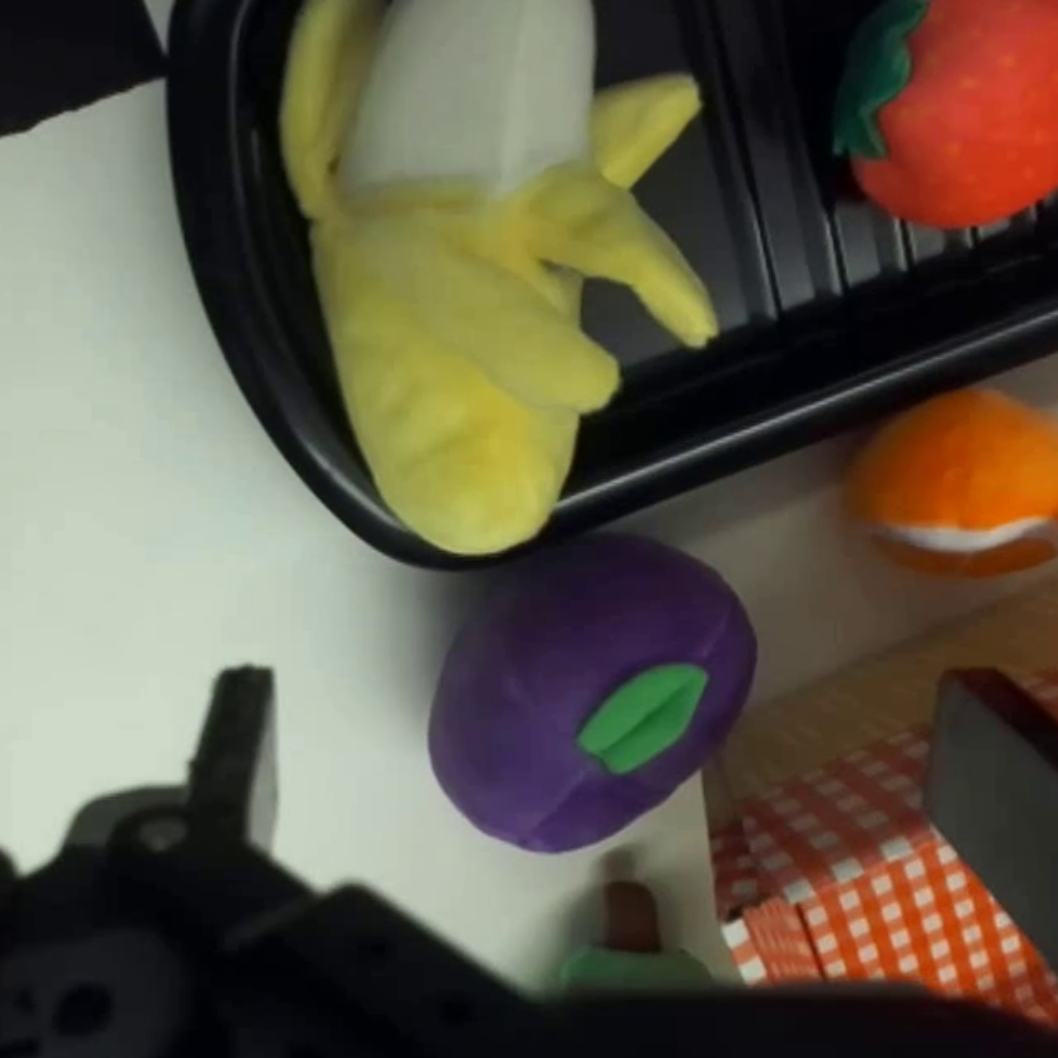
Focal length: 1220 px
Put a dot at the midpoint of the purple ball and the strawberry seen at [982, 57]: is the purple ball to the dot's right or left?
left
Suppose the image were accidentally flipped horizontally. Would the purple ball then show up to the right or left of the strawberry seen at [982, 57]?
right
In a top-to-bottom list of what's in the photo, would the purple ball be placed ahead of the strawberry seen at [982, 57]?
no
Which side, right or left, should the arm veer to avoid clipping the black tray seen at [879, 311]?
left
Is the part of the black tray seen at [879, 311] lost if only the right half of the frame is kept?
no
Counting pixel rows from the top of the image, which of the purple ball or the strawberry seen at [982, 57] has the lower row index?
the strawberry
